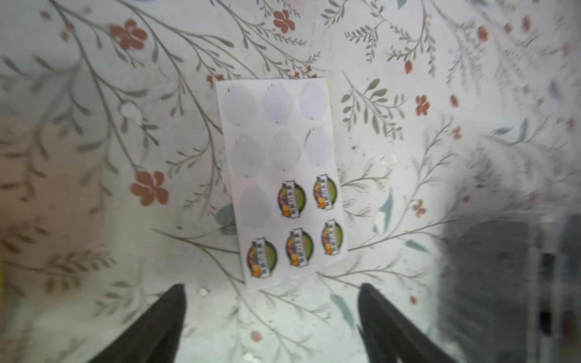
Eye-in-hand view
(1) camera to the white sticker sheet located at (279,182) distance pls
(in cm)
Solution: Roughly 12.9 cm from the viewpoint.
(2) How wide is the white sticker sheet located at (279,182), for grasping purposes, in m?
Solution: Best guess: 0.072 m.
